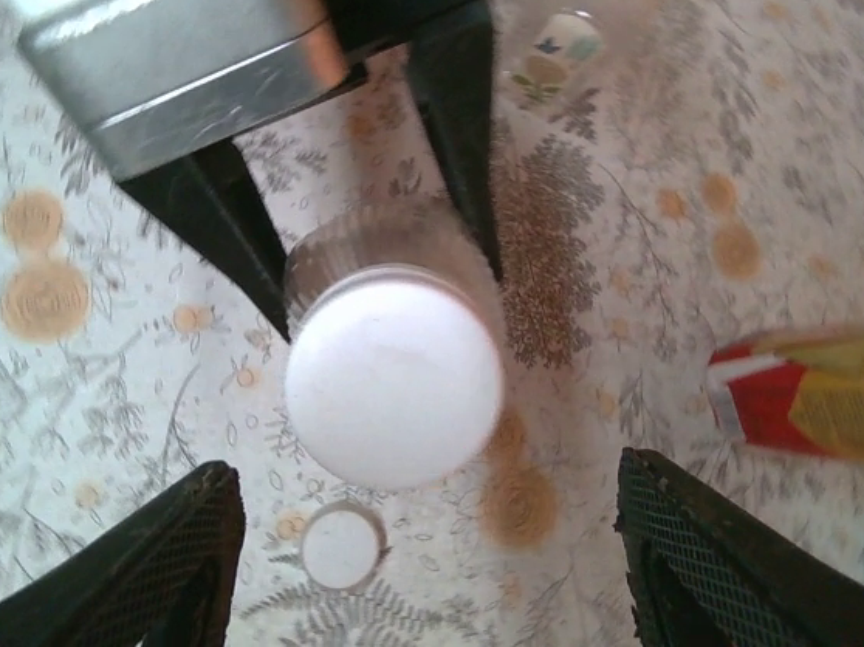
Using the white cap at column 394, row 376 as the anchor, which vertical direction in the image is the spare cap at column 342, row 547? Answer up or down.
down
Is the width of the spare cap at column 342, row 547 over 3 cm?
yep
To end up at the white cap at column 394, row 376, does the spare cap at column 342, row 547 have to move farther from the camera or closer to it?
closer
